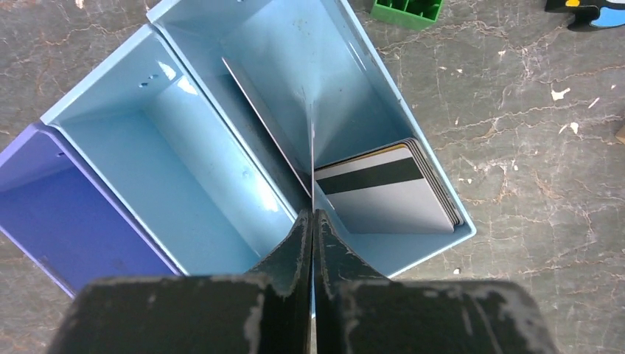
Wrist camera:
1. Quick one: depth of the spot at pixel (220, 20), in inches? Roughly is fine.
Around 7 inches.
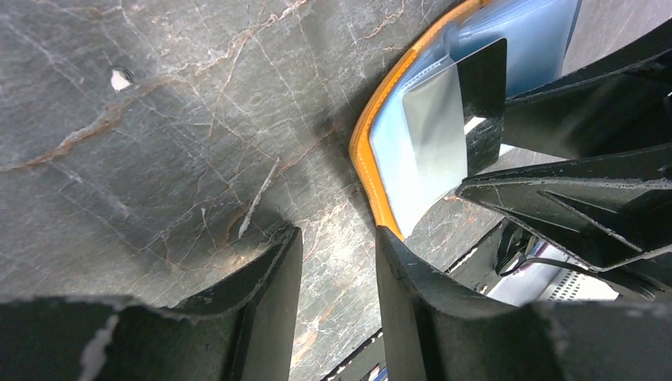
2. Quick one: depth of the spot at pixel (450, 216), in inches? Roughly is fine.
Around 10 inches.
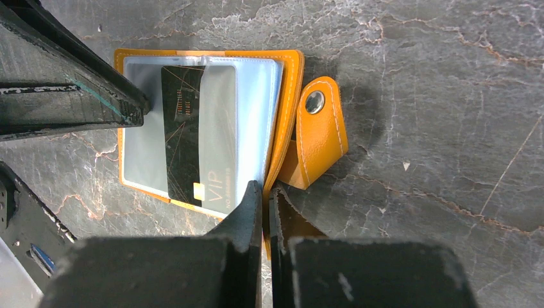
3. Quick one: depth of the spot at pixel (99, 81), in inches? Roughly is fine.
Around 6 inches.
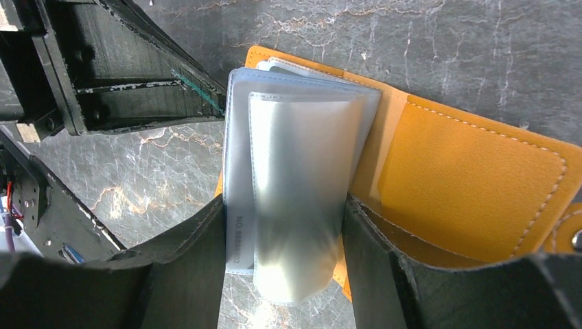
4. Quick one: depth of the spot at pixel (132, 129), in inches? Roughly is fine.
Around 6 inches.
